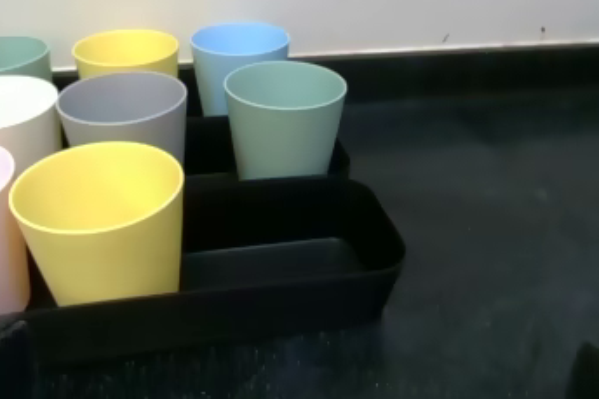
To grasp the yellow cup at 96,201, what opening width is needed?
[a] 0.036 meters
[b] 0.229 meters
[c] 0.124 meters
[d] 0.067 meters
d
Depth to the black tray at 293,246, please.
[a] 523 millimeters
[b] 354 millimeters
b
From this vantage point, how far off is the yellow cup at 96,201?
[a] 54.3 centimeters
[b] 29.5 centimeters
b
